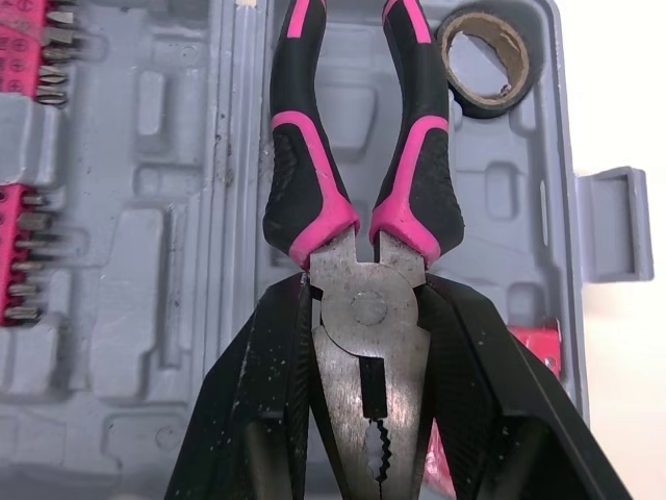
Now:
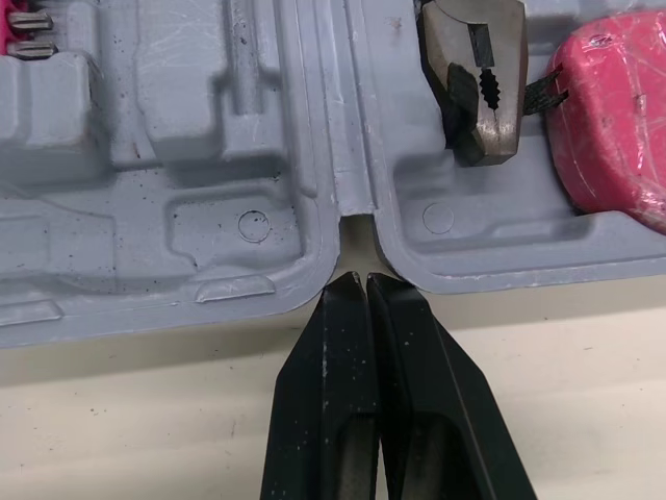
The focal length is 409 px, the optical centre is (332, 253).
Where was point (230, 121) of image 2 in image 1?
[155, 375]
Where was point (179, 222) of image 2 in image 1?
[113, 431]
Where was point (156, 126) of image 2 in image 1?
[99, 387]
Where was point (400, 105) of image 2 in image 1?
hidden
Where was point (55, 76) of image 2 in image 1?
[34, 343]
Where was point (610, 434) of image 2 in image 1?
out of view
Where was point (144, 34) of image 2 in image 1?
[99, 317]
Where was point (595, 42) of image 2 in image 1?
hidden
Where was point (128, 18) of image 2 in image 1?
[95, 276]
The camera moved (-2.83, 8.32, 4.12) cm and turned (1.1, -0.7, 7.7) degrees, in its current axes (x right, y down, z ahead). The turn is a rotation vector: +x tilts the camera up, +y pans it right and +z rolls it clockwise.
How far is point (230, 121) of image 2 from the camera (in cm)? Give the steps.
Match in image 1: (155, 375)
Lens distortion: small
With the camera's turn undone = (155, 375) rotated by (-1.1, 0.7, -7.7) degrees = (178, 405)
Parallax in y = 405 − 121 = 284 px
Pixels from centre = 405 − 253 = 152 px
Depth = (focal length × move down − pixels from centre × move ahead) / parallax = (409 × 8.32 − 152 × 4.12) / 284 = (3402.88 − 626.24) / 284 = 2776.64 / 284 = 9.8 cm
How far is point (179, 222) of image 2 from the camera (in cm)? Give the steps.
Match in image 1: (113, 431)
Lens distortion: small
With the camera's turn undone = (113, 431) rotated by (-1.1, 0.7, -7.7) degrees = (144, 467)
Parallax in y = 467 − 222 = 245 px
Pixels from centre = 467 − 253 = 214 px
Depth = (focal length × move down − pixels from centre × move ahead) / parallax = (409 × 8.32 − 214 × 4.12) / 245 = (3402.88 − 881.68) / 245 = 2521.2 / 245 = 10.3 cm
